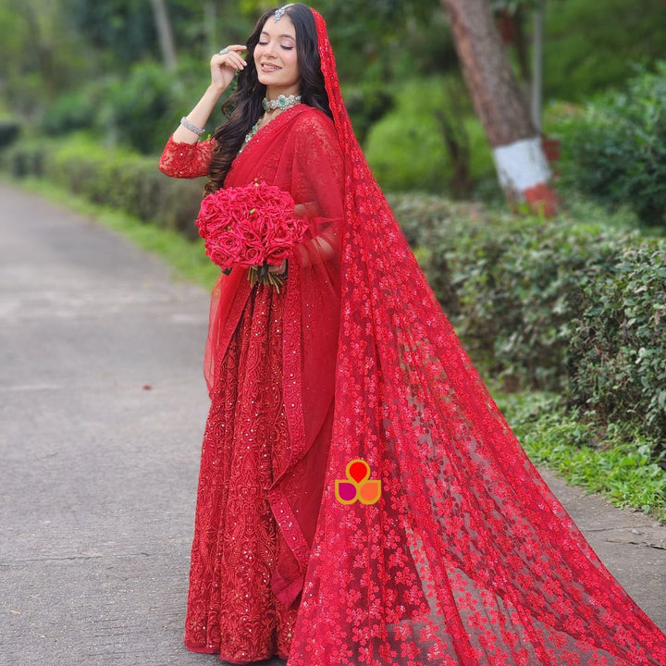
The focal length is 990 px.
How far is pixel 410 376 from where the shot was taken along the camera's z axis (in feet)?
10.0

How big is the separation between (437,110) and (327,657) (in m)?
11.0

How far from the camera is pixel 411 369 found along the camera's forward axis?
3.06 metres

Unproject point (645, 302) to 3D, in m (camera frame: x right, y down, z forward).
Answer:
(1.42, -0.14, 4.53)

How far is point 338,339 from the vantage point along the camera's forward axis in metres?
3.12

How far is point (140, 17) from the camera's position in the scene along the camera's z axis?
99.4ft

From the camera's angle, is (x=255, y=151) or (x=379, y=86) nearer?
(x=255, y=151)

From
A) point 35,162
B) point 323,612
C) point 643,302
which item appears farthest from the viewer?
point 35,162

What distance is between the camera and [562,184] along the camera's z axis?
28.4 feet

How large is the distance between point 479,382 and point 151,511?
1.90 meters

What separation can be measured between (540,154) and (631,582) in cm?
552

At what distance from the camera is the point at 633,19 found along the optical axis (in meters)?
16.5

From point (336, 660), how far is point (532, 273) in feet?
10.7

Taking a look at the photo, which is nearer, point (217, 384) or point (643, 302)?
point (217, 384)

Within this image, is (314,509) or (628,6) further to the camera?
(628,6)

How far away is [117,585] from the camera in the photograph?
3707 mm

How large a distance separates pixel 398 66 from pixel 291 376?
17517mm

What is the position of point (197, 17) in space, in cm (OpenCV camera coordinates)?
(-394, -919, 2884)

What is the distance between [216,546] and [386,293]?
983 millimetres

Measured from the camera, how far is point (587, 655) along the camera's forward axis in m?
2.99

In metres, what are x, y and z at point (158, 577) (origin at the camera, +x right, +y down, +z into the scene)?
(-0.66, 0.93, 3.78)

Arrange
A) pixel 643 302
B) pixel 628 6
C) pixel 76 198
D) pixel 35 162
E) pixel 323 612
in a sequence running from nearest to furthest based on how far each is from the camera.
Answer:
pixel 323 612
pixel 643 302
pixel 628 6
pixel 76 198
pixel 35 162

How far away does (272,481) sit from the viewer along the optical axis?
3.12 metres
